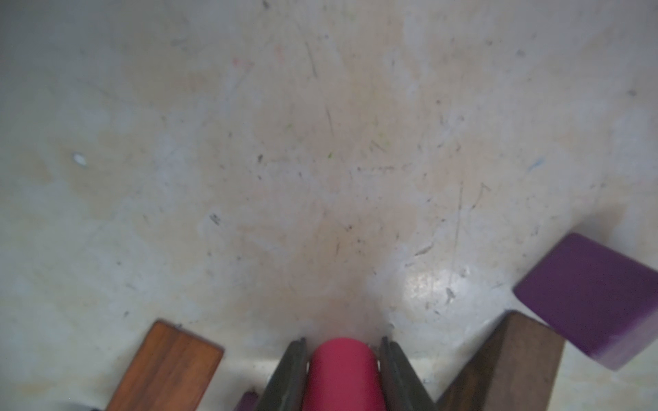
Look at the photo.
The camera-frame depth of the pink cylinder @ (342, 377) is 3.0 in.
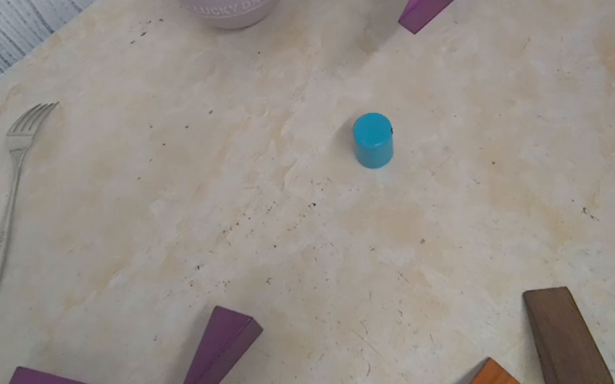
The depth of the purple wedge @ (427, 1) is 11.9 in.
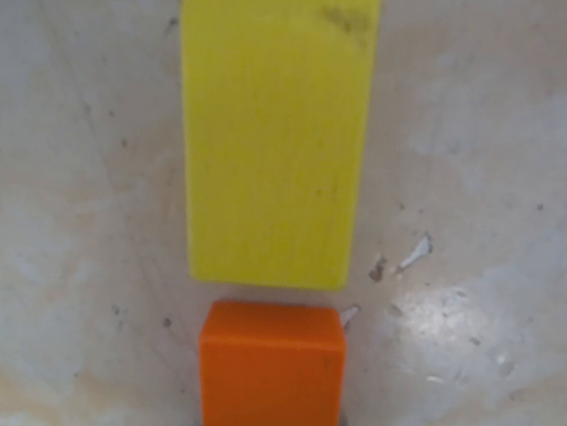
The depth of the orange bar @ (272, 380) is 2.7 in.
